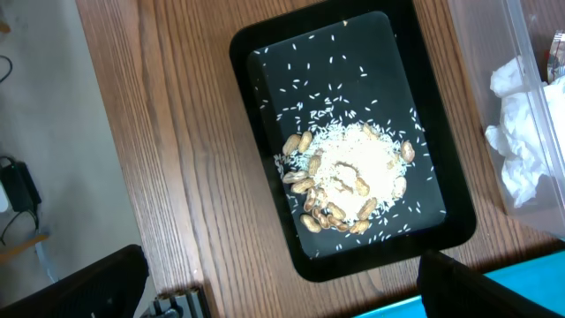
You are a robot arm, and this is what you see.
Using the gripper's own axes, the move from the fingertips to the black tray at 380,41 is 4.2in to the right, 2.0in up and 10.7in forward.
